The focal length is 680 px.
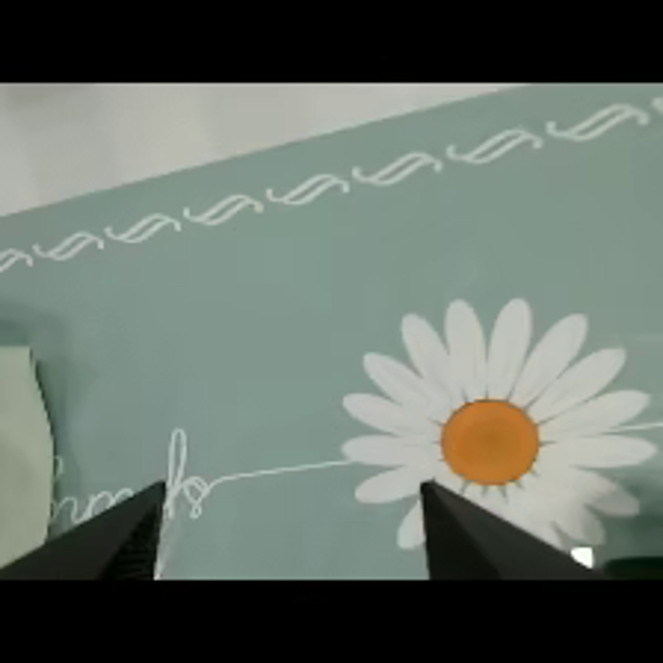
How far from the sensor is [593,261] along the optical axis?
25.9 cm

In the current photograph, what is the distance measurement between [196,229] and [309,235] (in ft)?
0.16

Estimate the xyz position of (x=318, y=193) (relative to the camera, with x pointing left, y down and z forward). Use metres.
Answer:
(-0.012, -0.070, 0.271)

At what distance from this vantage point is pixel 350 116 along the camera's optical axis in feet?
0.86

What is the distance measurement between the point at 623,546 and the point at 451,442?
0.08 m

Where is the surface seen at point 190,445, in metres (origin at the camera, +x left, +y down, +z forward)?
(0.044, 0.035, 0.310)

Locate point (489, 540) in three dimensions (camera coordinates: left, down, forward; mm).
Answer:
(-45, 39, 152)

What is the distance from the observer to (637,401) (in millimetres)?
269

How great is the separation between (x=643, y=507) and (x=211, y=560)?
19.1 centimetres

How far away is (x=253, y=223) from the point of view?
10.96 inches

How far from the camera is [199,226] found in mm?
283

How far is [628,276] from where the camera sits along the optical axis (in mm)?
258

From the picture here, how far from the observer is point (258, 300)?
286mm

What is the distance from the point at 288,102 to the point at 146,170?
0.212 feet

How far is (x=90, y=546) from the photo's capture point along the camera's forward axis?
0.15m

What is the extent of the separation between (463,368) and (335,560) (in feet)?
0.35

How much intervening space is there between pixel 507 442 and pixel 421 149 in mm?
123

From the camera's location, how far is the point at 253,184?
27.4cm
